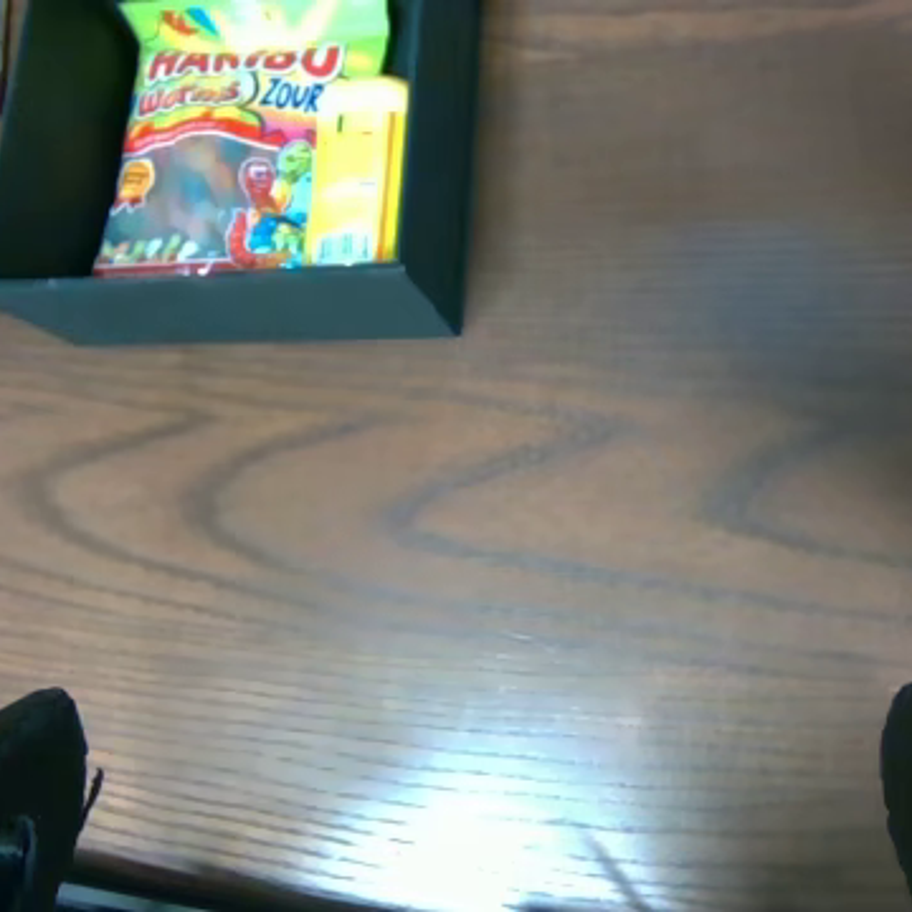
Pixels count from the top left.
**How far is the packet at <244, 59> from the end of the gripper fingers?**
39.9 cm from the fingertips.

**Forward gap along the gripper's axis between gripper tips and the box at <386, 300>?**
That'd be 25.4 cm.

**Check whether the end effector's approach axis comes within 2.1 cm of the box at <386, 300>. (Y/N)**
N

